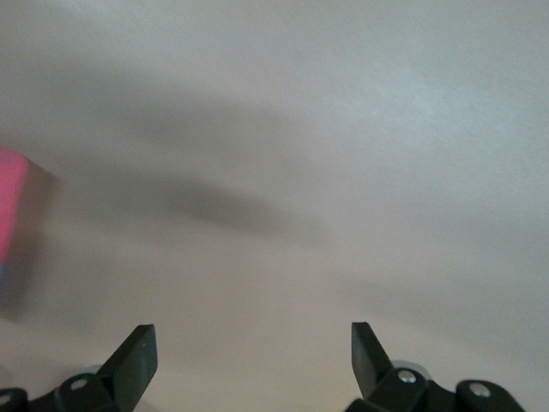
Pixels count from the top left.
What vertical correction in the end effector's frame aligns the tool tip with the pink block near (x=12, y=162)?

8.4 cm up

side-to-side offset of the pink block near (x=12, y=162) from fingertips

23.2 cm left

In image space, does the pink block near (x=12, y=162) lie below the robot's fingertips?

no

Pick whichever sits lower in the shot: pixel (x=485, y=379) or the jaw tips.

pixel (x=485, y=379)

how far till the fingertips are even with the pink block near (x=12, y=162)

15.3 cm

